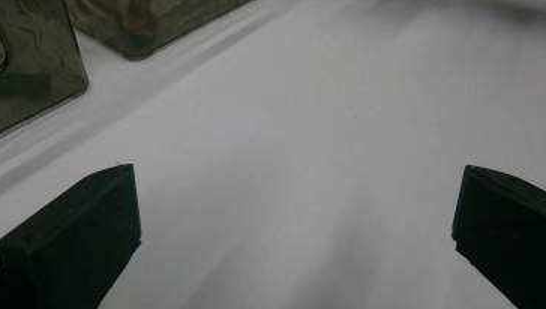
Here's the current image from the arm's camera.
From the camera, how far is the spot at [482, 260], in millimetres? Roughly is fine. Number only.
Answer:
80
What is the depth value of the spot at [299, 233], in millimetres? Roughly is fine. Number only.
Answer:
149
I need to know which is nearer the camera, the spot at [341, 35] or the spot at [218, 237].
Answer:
spot at [218, 237]
